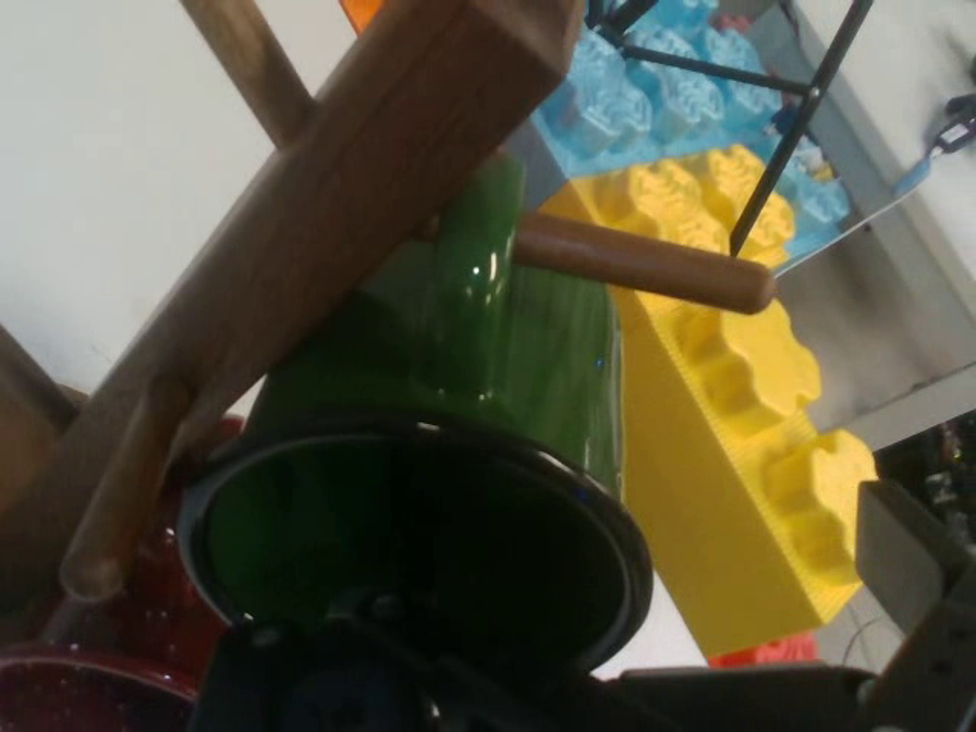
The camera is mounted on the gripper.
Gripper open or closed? Hard to tell from here
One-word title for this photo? Mugs
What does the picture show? A green mug with a dark rim hangs from a brown wooden rack, with something shiny and red at the lower left and big yellow and blue toy-like bricks behind.
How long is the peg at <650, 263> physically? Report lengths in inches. 1.8 inches
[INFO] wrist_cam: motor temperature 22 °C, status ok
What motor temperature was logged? The logged motor temperature was 22 °C.
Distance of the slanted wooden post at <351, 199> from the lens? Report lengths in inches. 5.9 inches
